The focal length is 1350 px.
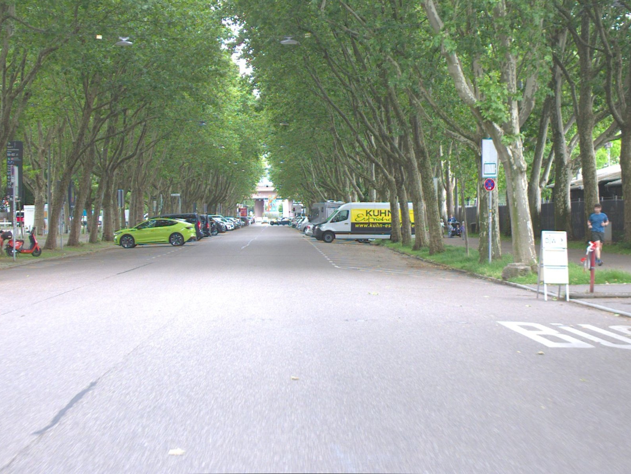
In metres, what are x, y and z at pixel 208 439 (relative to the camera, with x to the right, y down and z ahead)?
(-0.73, 1.37, 9.23)

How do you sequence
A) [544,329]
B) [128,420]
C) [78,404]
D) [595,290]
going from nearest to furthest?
1. [128,420]
2. [78,404]
3. [544,329]
4. [595,290]

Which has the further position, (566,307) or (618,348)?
(566,307)

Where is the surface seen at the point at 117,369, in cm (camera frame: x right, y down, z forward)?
(-196, 131, 1336)

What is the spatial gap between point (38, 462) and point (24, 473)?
1.34 ft

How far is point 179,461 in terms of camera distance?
8.43 metres

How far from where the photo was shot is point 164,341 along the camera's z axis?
16.5 meters

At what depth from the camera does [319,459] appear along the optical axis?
854cm

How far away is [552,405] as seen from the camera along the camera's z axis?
36.7 feet

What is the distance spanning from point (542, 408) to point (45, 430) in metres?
4.02

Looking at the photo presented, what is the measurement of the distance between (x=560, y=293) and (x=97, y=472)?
71.7ft

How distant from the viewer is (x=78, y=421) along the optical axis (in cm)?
1000

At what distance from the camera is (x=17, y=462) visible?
8.27m

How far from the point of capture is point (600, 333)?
18935 mm

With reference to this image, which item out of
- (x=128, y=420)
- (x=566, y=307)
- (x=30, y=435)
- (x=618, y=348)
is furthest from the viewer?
(x=566, y=307)

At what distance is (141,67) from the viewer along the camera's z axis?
2648 inches

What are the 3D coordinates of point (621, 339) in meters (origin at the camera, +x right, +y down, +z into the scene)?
(4.12, 1.36, 18.26)

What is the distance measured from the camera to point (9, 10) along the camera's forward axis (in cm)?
5205

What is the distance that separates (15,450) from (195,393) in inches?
116

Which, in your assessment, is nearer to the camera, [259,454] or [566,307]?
[259,454]

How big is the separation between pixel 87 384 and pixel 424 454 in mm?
4545

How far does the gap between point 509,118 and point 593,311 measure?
14.8m

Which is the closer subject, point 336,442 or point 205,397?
point 336,442
